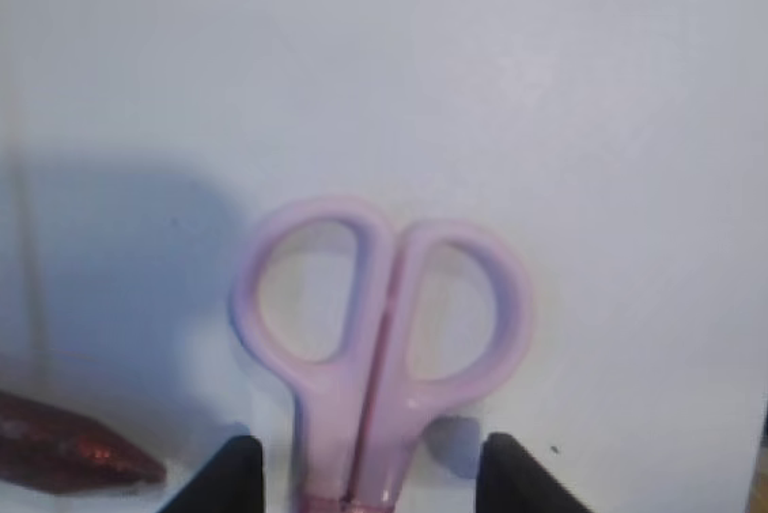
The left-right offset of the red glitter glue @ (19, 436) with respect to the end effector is 58 millimeters to the left.
